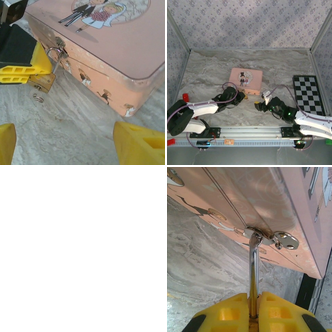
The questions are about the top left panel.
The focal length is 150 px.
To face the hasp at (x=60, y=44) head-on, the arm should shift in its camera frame up.
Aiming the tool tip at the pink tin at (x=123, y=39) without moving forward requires 7.2 cm to the right and 3.3 cm up.
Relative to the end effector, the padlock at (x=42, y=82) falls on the left.
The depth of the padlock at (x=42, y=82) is 18.3 cm.
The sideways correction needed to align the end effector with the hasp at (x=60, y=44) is 0.4 cm to the left.
